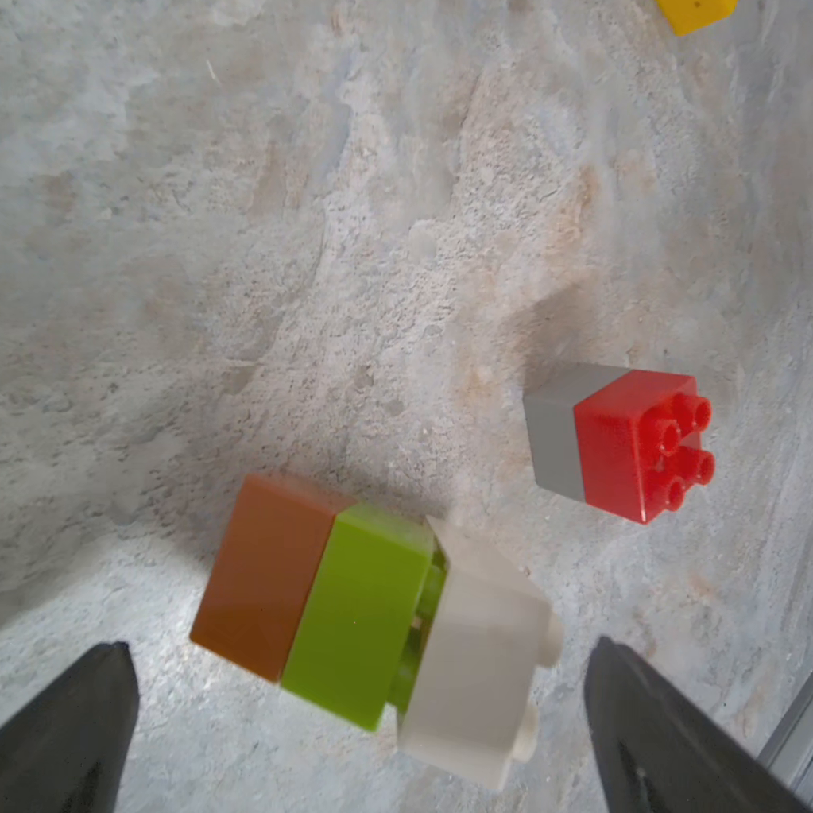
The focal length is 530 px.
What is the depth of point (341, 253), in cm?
12.9
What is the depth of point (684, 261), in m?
0.207
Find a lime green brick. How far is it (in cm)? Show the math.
Position in the image: (377, 558)
Endpoints: (308, 597), (411, 632)
Apparent size = √((411 - 308)² + (632 - 597)²) = 109 px
Actual size ≈ 1.9 cm
Depth = focal length × actual size / apparent size = 530 × 1.9 / 109 = 9.2 cm
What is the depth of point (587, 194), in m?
0.174
